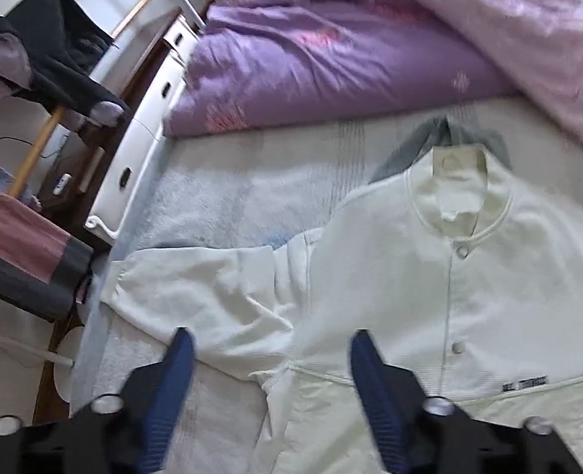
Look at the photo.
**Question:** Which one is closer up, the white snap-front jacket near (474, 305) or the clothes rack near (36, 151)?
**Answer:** The white snap-front jacket

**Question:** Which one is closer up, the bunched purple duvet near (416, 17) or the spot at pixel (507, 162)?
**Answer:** The spot at pixel (507, 162)

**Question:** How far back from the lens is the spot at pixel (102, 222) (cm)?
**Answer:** Approx. 140.6 centimetres

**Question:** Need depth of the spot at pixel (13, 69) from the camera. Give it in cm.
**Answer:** Approx. 97.1 centimetres

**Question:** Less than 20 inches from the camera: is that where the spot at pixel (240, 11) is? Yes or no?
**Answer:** No

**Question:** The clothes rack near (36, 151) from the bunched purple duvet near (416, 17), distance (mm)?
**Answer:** Approx. 1371 millimetres

